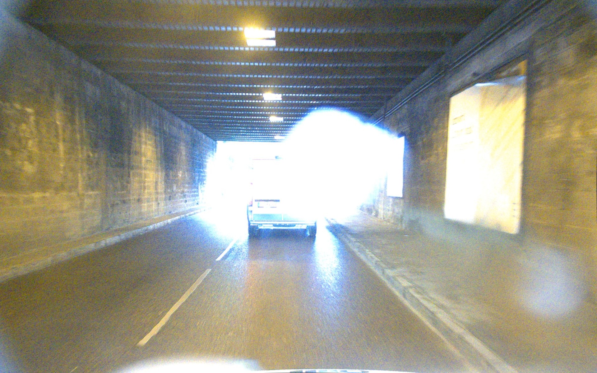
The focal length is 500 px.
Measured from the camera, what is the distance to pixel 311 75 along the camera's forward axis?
15.0m

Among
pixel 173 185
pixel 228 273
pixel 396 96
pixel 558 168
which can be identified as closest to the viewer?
pixel 558 168

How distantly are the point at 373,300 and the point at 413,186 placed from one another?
829cm

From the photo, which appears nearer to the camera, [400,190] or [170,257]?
[170,257]

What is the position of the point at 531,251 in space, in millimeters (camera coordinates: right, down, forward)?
(3322, 944, 7319)

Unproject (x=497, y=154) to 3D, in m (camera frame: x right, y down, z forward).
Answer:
(3.29, -0.46, 8.51)

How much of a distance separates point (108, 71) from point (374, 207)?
11.5 meters

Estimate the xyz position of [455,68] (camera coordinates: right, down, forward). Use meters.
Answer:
(3.36, -2.42, 11.10)

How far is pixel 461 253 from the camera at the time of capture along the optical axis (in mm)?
9481

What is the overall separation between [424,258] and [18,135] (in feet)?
25.6

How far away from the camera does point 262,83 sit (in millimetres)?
16335

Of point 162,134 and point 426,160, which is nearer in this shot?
point 426,160

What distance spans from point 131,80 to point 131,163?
2583 millimetres

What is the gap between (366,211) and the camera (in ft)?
73.9

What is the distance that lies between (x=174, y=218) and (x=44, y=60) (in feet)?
30.9

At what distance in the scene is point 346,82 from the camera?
16.5 m

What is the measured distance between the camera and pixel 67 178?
1144cm

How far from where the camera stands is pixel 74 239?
38.5ft

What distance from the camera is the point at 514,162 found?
310 inches

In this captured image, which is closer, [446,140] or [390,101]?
[446,140]

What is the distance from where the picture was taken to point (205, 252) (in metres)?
10.9

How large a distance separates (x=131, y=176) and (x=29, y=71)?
6513 millimetres

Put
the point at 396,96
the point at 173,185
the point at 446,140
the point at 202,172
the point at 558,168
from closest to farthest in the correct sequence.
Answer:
the point at 558,168, the point at 446,140, the point at 396,96, the point at 173,185, the point at 202,172
